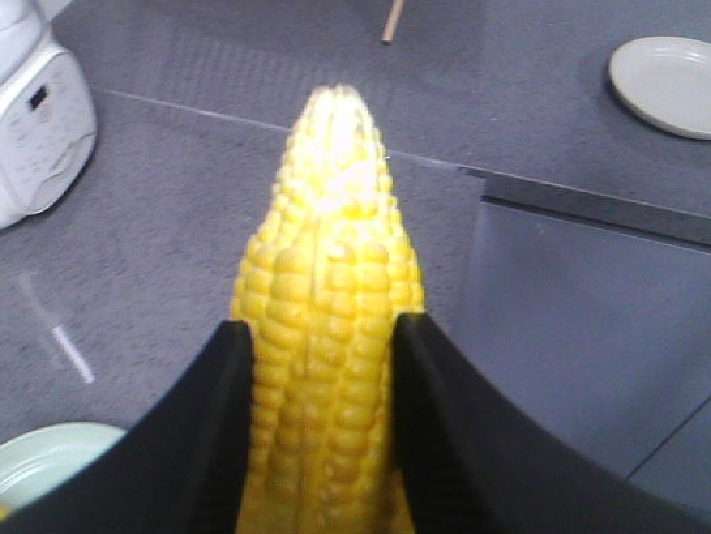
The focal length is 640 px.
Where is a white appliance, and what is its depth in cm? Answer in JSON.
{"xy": [7, 118], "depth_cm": 57.3}
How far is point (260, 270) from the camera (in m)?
0.118
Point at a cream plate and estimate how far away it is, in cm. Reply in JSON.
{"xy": [685, 85], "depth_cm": 82.4}
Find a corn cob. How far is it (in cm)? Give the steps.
Pixel: (329, 274)
Opposite edges: (231, 312), (401, 312)
Apparent span = 401 − 231 = 170 px
Real span ≈ 3.1 cm
Depth = focal length × real span ÷ apparent span = 640 × 3.1 ÷ 170 = 11.7 cm
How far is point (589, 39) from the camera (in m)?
0.901
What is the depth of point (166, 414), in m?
0.085
